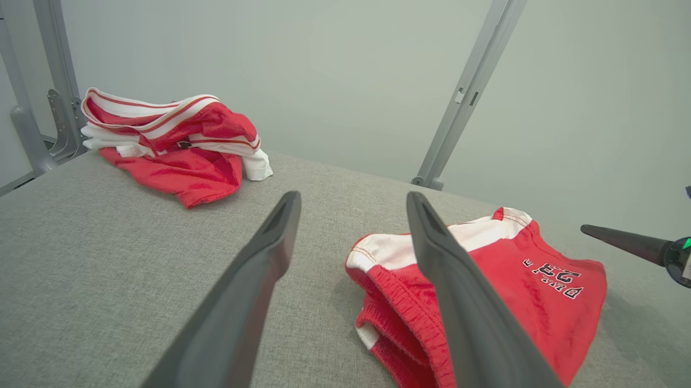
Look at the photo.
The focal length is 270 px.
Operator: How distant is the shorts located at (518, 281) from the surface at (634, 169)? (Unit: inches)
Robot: 32.9
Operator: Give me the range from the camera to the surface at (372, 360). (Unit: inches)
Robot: 7.4
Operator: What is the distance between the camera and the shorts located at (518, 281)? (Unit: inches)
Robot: 10.1
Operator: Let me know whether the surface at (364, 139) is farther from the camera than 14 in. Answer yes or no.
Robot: Yes
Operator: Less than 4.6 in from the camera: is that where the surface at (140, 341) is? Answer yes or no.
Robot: No
